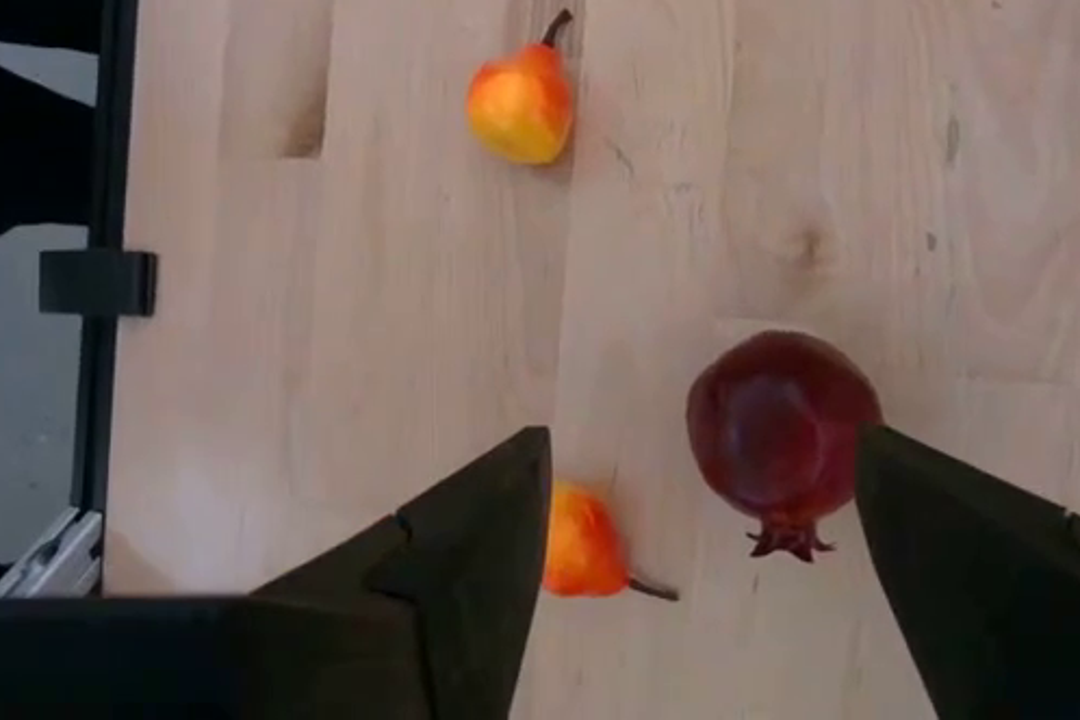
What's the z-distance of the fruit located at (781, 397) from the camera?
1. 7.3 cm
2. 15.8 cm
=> 2
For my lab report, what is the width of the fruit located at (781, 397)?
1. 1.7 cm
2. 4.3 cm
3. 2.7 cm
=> 2
